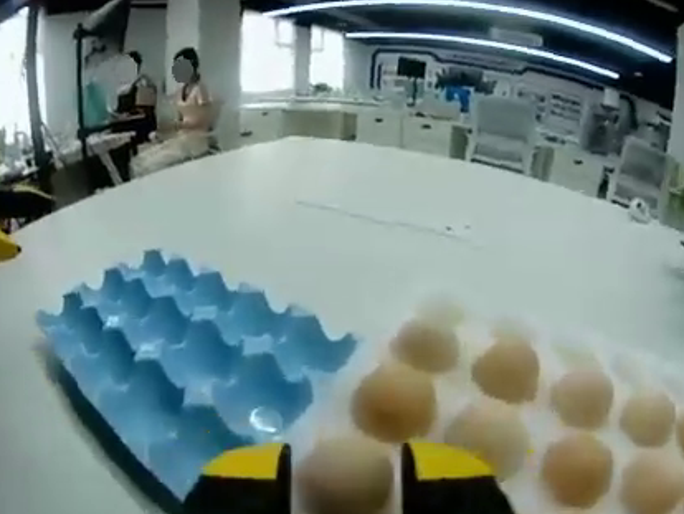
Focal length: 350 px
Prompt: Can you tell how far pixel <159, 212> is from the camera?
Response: In this image, the depth of pixel <159, 212> is roughly 0.50 meters.

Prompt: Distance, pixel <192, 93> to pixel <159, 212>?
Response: The segment joining pixel <192, 93> and pixel <159, 212> has a length of 1.92 meters.

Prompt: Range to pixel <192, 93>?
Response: The depth of pixel <192, 93> is 1.97 meters.

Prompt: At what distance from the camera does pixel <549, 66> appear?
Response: By my estimate, pixel <549, 66> is 5.16 meters from the camera.

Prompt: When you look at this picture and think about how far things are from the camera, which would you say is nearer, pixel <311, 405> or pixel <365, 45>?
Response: Comparing pixel <311, 405> and pixel <365, 45>, the smaller distance from the camera belongs to pixel <311, 405>.

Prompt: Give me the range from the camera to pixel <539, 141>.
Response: By my estimate, pixel <539, 141> is 2.19 meters from the camera.

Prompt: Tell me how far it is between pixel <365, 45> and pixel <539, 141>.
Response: Pixel <365, 45> and pixel <539, 141> are 5.33 meters apart.

